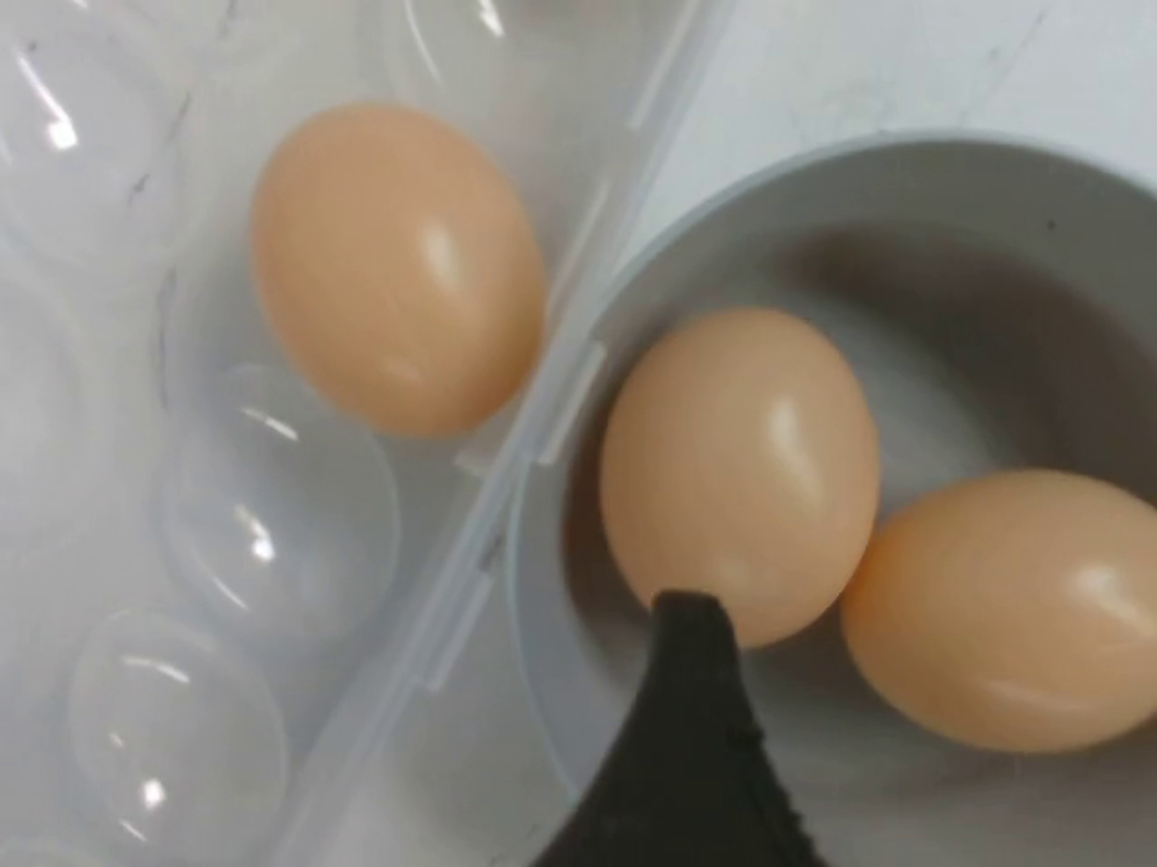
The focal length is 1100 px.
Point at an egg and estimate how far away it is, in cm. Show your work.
Location: (400, 275)
Edges: (282, 145), (514, 394)
Size in pixels = sqrt((514 - 282)**2 + (394 - 145)**2) = 340 px
Actual size ~ 5.5 cm
Depth = focal length * actual size / size in pixels = 1100 * 5.5 / 340 = 17.8 cm
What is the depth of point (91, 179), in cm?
20.8
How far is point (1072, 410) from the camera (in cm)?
19.2
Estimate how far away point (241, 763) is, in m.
0.22
